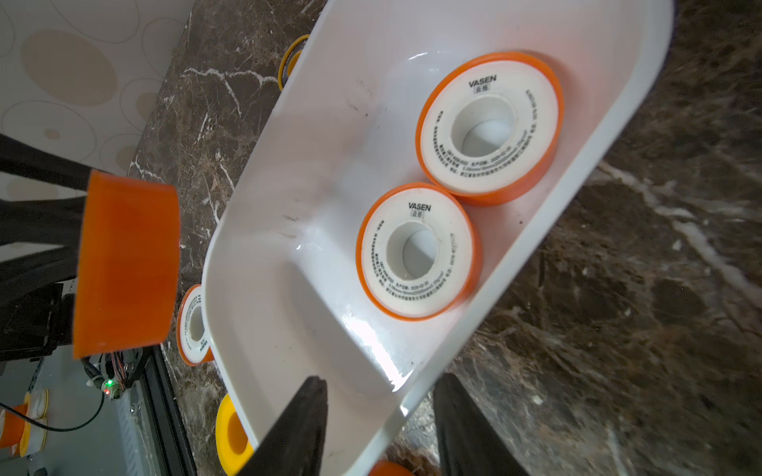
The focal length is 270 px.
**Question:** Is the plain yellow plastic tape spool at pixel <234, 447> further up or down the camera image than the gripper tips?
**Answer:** Down

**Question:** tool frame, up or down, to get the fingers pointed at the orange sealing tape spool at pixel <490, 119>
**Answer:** Up

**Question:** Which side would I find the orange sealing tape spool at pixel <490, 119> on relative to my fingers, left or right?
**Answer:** Right

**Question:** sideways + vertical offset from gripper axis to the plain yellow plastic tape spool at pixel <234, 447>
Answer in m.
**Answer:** 0.115 metres left, 0.144 metres down

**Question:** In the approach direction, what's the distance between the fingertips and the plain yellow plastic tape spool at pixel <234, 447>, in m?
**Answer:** About 0.055 metres

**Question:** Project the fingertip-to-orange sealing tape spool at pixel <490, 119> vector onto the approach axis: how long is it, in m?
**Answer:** About 0.099 metres

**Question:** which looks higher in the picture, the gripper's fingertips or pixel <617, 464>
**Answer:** The gripper's fingertips

